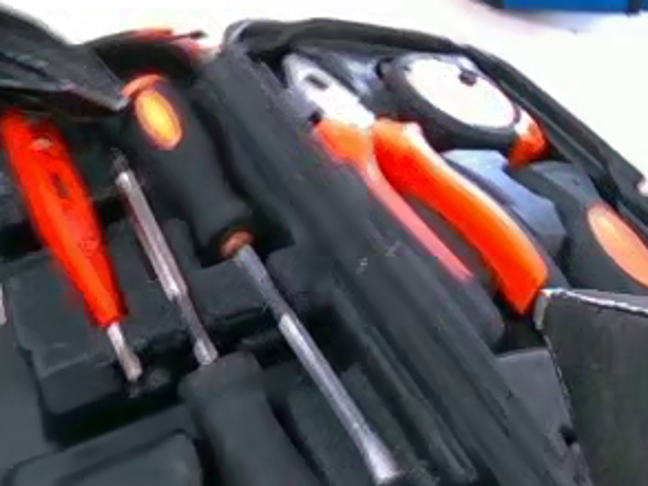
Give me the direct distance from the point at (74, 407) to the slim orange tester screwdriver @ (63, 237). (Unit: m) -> 0.05 meters
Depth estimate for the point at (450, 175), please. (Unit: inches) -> 9 inches
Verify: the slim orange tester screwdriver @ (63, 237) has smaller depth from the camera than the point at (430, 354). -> no
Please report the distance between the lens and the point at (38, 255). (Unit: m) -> 0.22 meters
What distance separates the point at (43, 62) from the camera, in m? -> 0.24 meters
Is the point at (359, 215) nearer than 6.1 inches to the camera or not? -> no
